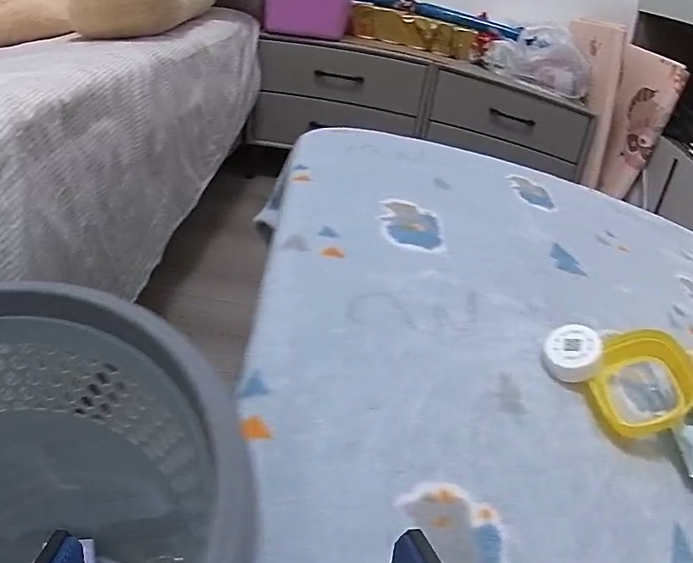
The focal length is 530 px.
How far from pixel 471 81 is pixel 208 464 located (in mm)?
1368

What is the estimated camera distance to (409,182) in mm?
520

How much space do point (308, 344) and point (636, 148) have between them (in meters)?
1.479

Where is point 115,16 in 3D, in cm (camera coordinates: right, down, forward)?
(-36.3, -49.4, 79.1)

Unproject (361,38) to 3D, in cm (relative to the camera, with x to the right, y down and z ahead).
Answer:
(7.6, -72.3, 144.9)

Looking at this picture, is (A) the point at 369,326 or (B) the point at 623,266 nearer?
(A) the point at 369,326

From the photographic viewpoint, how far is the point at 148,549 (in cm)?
33.7

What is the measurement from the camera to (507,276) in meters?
0.402

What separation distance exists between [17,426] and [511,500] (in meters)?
0.294

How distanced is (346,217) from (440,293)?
10.9 centimetres

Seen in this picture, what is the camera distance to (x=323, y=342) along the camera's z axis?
29.2 centimetres

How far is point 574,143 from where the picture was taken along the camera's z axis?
54.79 inches

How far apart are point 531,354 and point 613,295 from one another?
0.160 metres

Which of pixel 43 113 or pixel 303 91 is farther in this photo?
pixel 303 91

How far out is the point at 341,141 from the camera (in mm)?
593

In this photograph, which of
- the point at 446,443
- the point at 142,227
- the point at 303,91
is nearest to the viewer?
the point at 446,443

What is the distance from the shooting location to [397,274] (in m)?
0.367

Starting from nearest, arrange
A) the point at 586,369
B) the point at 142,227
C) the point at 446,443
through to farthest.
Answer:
the point at 446,443
the point at 586,369
the point at 142,227

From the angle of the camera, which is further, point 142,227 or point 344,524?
point 142,227

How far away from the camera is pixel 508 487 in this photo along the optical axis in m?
0.233

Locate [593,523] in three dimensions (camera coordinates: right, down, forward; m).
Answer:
(0.129, 0.108, 0.223)

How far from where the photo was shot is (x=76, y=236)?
1.889 feet

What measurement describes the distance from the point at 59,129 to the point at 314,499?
513 mm
